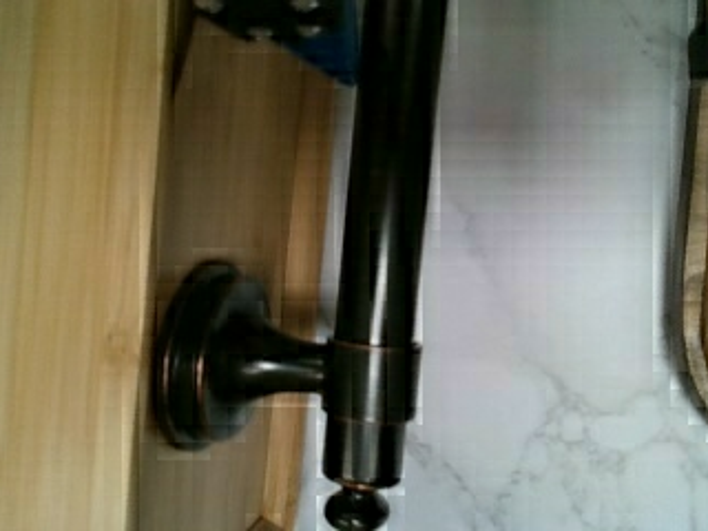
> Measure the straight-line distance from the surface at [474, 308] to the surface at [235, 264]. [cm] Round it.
10 centimetres
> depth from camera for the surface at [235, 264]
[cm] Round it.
20 centimetres
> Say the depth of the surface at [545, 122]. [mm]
246 millimetres
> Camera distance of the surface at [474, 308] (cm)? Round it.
25 centimetres
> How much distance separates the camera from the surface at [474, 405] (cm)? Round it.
25 centimetres
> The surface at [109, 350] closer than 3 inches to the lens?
no
